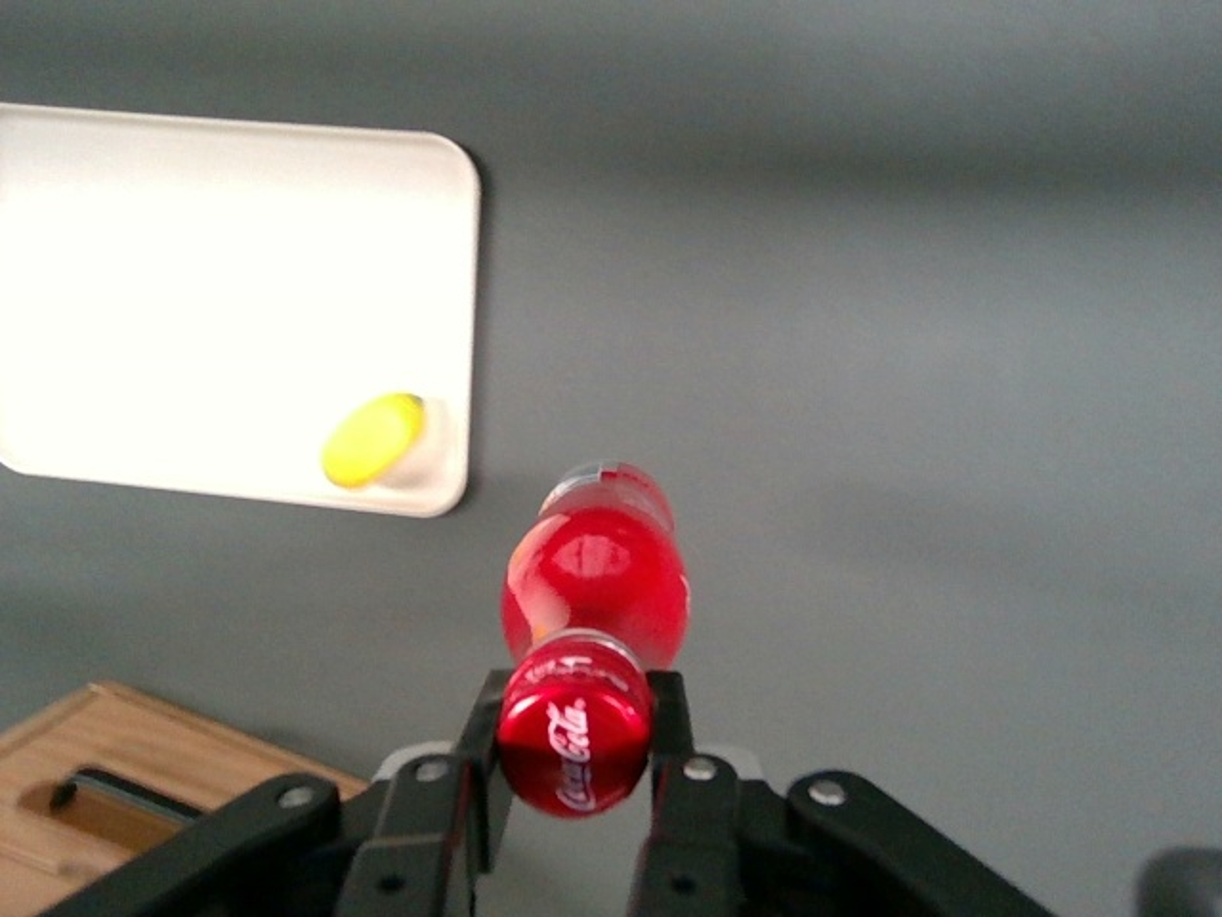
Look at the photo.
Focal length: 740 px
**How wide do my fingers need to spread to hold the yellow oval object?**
46 millimeters

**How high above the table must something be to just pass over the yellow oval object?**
44 millimeters

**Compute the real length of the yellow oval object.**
80 millimeters

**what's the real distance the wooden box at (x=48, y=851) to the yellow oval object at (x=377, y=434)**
303 millimeters

